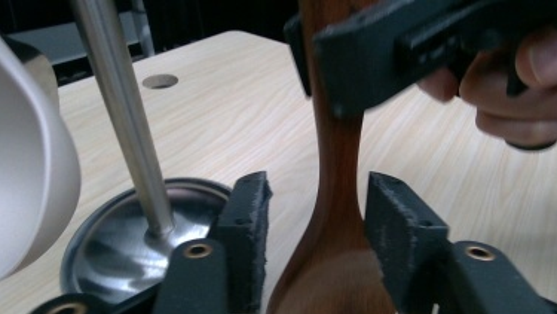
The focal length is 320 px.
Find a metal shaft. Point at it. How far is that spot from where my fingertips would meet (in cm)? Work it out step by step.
Where the fingertips would meet: pixel (317, 200), depth ≈ 11.4 cm
Metal shaft: pixel (152, 197), depth ≈ 21.2 cm
Forward = object depth - fingertip depth = 21.2 - 11.4 = 9.8 cm
Right of the fingertips ≈ -10.0 cm
Down from the fingertips ≈ 0.5 cm
Total distance = √(forward² + right² + down²) = √(9.8² + (-10.0)² + 0.5²) = 14.0 cm
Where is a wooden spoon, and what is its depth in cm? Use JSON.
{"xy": [330, 307], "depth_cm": 13.7}
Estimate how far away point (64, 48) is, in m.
1.454
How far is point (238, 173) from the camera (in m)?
0.323
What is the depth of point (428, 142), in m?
0.385
